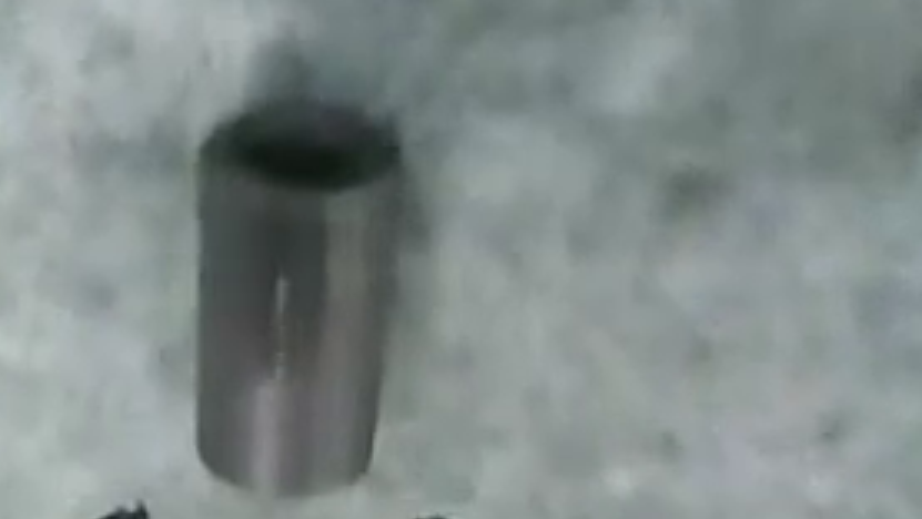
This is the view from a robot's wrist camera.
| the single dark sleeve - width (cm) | 1.9 |
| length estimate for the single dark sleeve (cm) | 3.9 |
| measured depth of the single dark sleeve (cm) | 13.6 |
